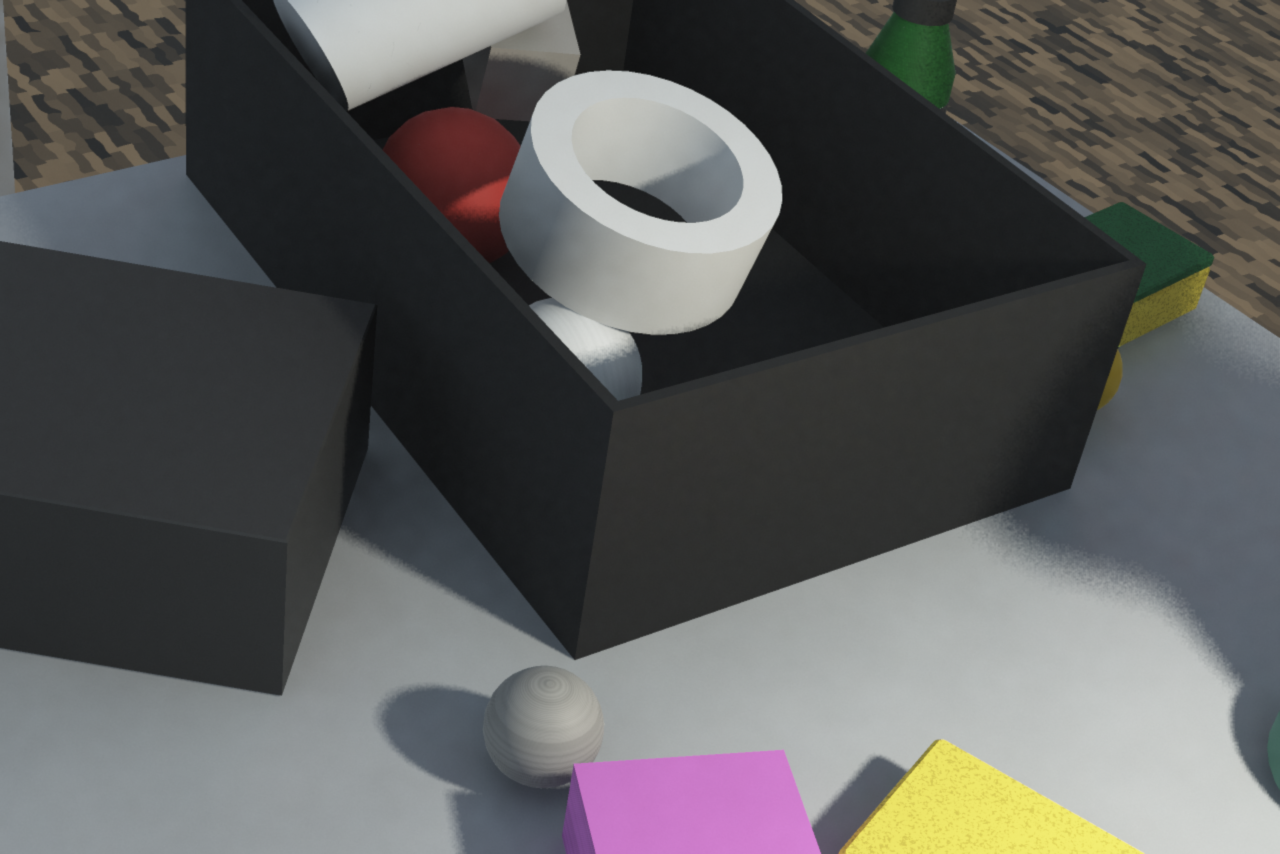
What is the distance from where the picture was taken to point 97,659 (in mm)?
733

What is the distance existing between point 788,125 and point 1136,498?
0.257m

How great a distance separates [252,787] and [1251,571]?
1.437ft

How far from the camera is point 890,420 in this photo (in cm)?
79.2

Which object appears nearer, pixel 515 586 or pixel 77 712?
pixel 77 712

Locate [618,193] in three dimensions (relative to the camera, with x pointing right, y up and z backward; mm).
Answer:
(-11, 121, -1044)

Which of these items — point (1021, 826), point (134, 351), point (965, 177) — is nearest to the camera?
point (1021, 826)

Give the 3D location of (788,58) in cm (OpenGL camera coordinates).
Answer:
(7.3, 18.1, -99.0)

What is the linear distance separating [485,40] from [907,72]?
8.37 inches

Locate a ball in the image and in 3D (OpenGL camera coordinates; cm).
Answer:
(542,726), at (-3.3, -10.3, -69.0)

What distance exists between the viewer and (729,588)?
0.799 meters

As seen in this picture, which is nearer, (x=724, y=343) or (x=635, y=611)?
(x=635, y=611)

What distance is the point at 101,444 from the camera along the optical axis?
0.717 meters

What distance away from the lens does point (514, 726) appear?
2.270ft

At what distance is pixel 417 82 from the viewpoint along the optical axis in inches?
41.25

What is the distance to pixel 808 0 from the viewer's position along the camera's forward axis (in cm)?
313.7

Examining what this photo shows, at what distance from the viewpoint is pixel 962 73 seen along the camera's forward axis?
3.006 metres

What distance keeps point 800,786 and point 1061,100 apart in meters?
2.394
